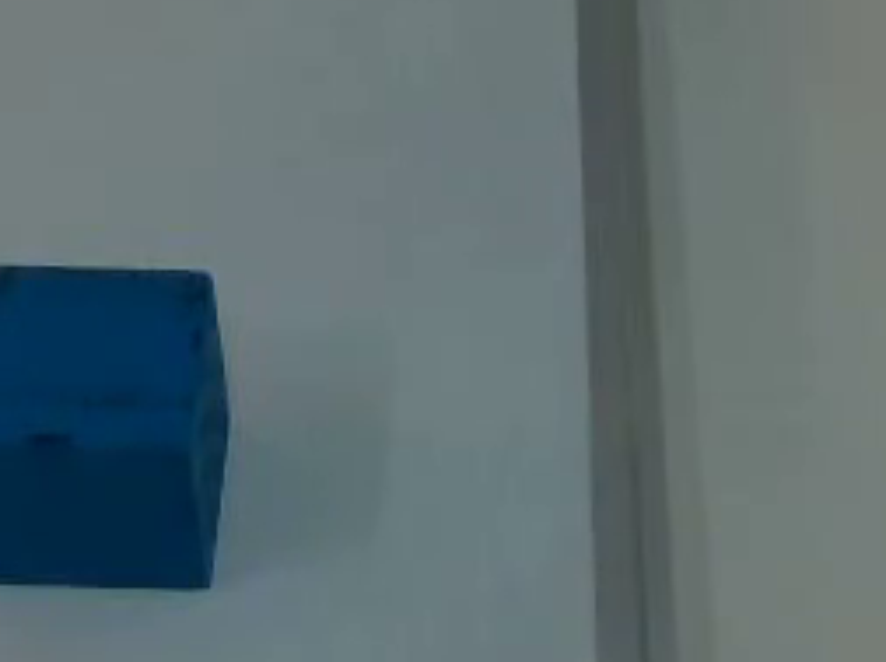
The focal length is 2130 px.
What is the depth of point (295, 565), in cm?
46.2
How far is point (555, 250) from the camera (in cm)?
52.3
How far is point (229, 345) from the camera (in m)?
0.504
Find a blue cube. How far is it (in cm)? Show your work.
Location: (85, 429)
Edges: (81, 582), (90, 271)
Size in the image = sqrt((90 - 81)^2 + (582 - 271)^2) = 311 px
True size: about 6.6 cm
Distance = focal length * true size / size in the image = 2130 * 6.6 / 311 = 45.2 cm
